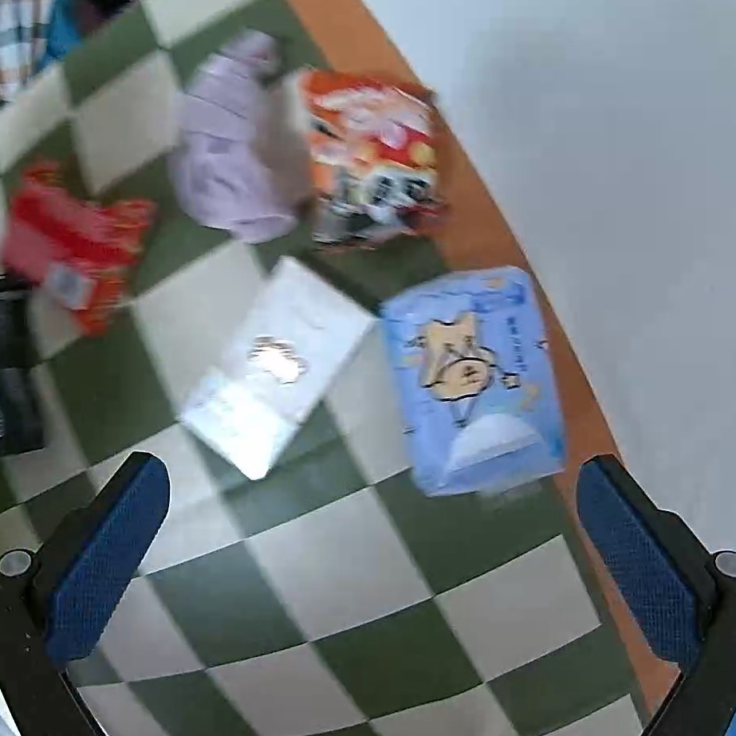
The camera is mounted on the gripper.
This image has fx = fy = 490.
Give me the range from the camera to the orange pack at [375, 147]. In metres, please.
0.192 metres.
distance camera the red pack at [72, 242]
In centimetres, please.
22.3 centimetres.
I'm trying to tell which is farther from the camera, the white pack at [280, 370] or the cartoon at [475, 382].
The white pack.
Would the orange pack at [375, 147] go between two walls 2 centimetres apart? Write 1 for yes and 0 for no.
0
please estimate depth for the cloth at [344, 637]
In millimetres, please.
226 millimetres.
